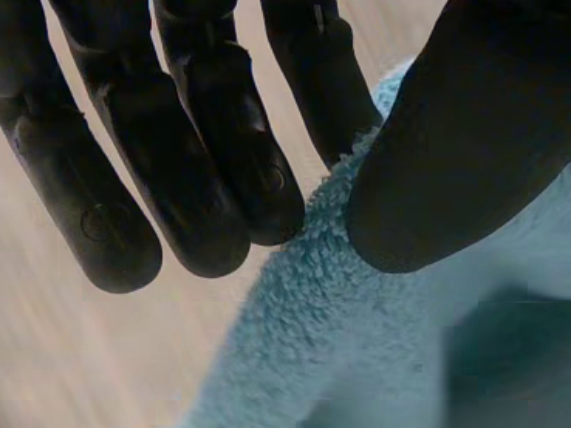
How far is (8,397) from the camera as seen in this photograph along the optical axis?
0.652 metres

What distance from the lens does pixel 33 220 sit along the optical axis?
0.657m

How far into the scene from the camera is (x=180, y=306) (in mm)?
670

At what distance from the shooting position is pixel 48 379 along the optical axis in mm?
656

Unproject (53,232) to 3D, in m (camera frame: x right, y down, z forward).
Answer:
(-0.252, 0.021, 0.659)

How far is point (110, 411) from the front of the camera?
0.662 meters

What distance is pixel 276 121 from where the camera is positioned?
0.683 metres

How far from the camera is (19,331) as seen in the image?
654 millimetres

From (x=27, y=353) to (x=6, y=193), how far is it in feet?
0.575

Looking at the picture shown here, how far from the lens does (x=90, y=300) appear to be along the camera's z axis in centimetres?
66.2

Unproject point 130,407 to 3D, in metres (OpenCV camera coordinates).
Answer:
(-0.175, 0.218, 0.664)

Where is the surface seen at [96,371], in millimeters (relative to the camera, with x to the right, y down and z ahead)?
(-211, 176, 661)

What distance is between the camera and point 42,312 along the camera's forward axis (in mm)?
657
